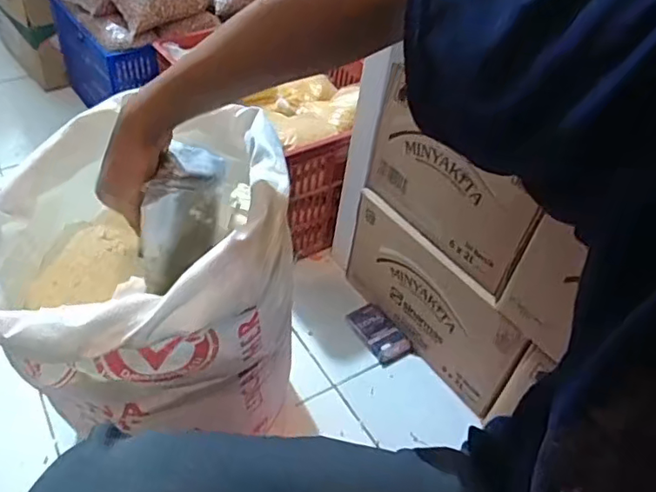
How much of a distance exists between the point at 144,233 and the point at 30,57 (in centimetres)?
114.3

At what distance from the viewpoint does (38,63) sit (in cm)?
134.8

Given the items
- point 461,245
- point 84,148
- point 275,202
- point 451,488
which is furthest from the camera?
point 461,245

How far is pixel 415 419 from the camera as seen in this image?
0.837 meters

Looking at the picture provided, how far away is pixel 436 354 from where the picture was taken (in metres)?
0.880

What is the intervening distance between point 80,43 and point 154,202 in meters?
0.940

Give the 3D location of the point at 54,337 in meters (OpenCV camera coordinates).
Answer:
(-0.206, 0.069, 0.391)

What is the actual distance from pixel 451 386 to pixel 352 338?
172 mm

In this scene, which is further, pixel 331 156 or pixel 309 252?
pixel 309 252

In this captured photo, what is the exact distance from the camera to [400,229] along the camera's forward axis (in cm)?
85.0

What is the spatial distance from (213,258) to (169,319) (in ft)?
0.186

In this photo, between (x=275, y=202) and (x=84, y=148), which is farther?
(x=84, y=148)

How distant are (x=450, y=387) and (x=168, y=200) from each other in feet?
1.886

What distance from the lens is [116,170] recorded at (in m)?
0.462

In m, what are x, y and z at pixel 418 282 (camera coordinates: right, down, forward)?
(0.134, 0.056, 0.854)

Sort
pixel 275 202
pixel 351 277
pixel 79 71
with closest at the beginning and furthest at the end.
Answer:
pixel 275 202 < pixel 351 277 < pixel 79 71

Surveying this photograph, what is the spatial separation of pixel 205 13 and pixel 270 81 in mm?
807

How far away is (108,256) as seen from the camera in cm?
63.5

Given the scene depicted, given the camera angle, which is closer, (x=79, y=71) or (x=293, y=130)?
(x=293, y=130)

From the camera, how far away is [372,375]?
34.82 inches

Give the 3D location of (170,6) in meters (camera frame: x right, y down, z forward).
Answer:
(-0.323, -0.484, 1.090)

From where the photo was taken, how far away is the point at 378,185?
862 millimetres

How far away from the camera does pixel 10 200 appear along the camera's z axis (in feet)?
1.683
